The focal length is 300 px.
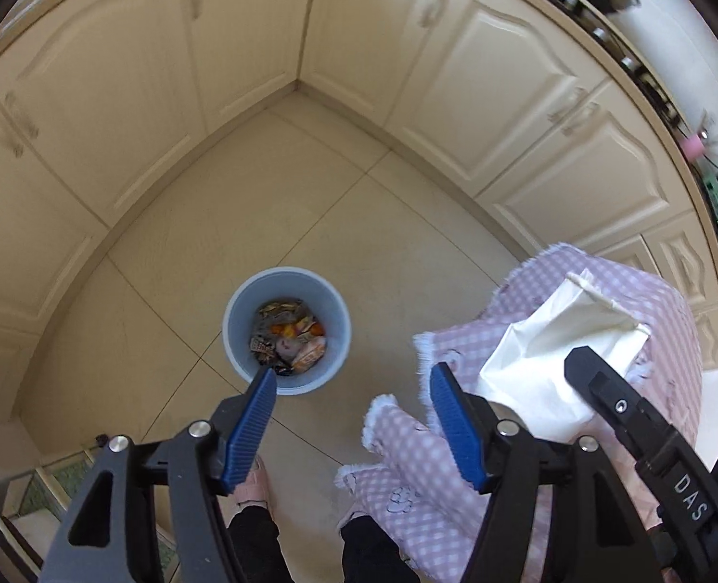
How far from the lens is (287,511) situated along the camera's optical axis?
0.658 metres

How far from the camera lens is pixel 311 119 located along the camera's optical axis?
98.3 cm

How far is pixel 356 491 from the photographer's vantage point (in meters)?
0.526

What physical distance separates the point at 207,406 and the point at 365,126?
1085 millimetres

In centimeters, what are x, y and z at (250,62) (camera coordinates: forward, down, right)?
(65.4, -70.0, -32.3)

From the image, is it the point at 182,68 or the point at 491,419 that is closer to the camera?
the point at 491,419

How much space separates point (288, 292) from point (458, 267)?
0.599 m

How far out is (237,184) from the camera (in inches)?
33.71

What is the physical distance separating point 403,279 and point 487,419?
2.774ft

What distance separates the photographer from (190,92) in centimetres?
56.5

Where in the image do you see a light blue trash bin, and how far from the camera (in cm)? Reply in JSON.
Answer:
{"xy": [287, 332], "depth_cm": 73.5}

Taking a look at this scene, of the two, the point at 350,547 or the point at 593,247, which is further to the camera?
the point at 593,247

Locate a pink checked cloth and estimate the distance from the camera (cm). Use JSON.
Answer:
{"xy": [445, 483], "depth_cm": 27.1}

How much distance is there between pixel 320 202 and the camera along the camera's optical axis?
35.80 inches

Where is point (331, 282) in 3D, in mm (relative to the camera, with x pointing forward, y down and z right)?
(856, -27, -80)

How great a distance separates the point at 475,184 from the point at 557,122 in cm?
39.2

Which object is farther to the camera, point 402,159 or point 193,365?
point 402,159

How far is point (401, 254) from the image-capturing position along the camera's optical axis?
3.065 feet

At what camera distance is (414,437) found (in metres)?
0.350
